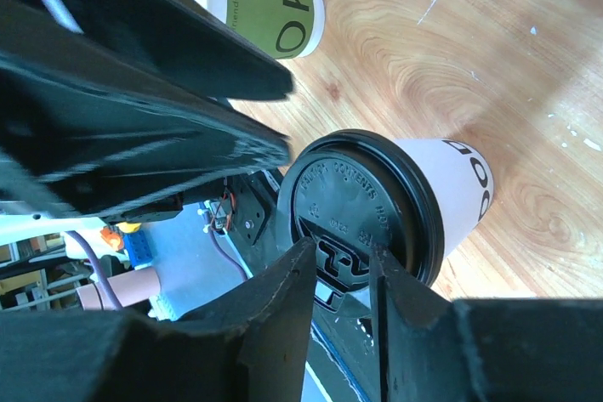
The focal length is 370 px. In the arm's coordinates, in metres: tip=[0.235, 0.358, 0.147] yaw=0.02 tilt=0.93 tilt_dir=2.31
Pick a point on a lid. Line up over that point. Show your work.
Lid: pixel (350, 206)
Where the gripper would land: (361, 238)
Offset right in the image ≈ -0.007 m
Offset up in the image ≈ 0.013 m
Image right, in the arm's axes = (cos(yaw), sin(yaw)) = (cos(0.02), sin(0.02)) = (1.000, 0.020)
Image up, in the arm's axes = (-sin(yaw), cos(yaw)) = (-0.020, 1.000)
Move = offset right × image right + offset up × image up = -0.007 × (1.000, 0.020) + 0.013 × (-0.020, 1.000) = (-0.007, 0.013) m
Goal = tip + move = (0.235, 0.358) + (-0.007, 0.013) = (0.228, 0.371) m
Distance to move = √((-0.007)² + 0.013²) = 0.015 m
Lined up already (within 0.02 m)? 0.015 < 0.02, so yes
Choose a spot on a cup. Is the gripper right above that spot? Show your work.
Cup: pixel (278, 25)
Where the gripper would land: (361, 238)
Offset right in the image ≈ -0.136 m
Offset up in the image ≈ 0.119 m
Image right, in the arm's axes = (cos(yaw), sin(yaw)) = (cos(0.02), sin(0.02)) = (1.000, 0.020)
Image up, in the arm's axes = (-sin(yaw), cos(yaw)) = (-0.020, 1.000)
Move = offset right × image right + offset up × image up = -0.136 × (1.000, 0.020) + 0.119 × (-0.020, 1.000) = (-0.138, 0.116) m
Goal = tip + move = (0.235, 0.358) + (-0.138, 0.116) = (0.097, 0.474) m
Distance to move = √((-0.138)² + 0.116²) = 0.180 m
Lined up (within 0.02 m)? 0.180 ≥ 0.02, so no
